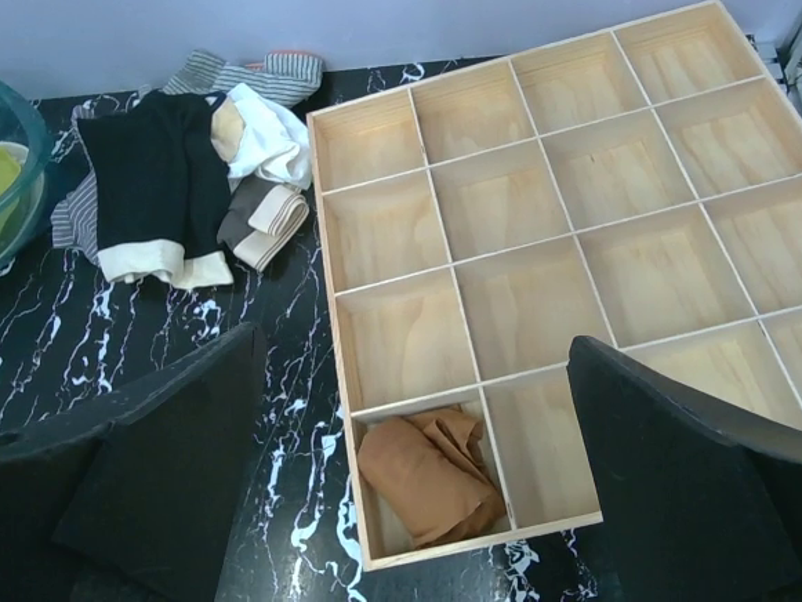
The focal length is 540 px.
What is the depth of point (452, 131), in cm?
58.9
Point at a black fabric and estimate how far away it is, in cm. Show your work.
Position in the image: (160, 174)
Endpoints: (96, 188), (227, 165)
Size in pixels = √((227 - 96)² + (188 - 165)²) = 133 px
Real size ≈ 14.9 cm
Distance = focal length · real size / size in pixels = 540 · 14.9 / 133 = 60.5 cm
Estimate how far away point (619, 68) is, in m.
0.555
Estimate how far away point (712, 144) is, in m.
0.522
